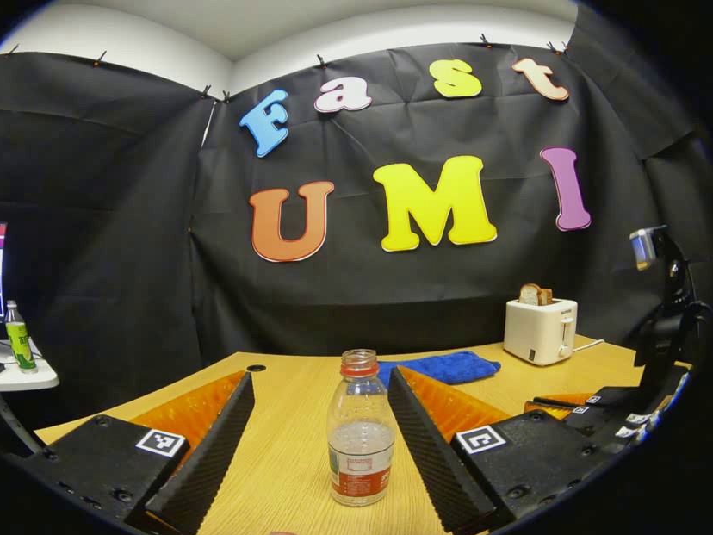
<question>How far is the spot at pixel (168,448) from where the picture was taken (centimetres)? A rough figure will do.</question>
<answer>5 centimetres</answer>
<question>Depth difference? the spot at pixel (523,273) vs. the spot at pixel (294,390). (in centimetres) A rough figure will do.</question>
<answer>16 centimetres</answer>
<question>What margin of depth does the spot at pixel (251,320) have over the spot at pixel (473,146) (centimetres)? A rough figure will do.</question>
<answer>11 centimetres</answer>
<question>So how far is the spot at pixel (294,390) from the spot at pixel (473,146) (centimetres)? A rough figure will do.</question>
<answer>86 centimetres</answer>
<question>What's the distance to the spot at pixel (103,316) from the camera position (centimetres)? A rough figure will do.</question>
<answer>54 centimetres</answer>
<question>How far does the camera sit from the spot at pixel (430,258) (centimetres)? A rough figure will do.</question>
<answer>70 centimetres</answer>
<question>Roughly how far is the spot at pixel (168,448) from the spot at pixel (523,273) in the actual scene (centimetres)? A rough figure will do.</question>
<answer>79 centimetres</answer>
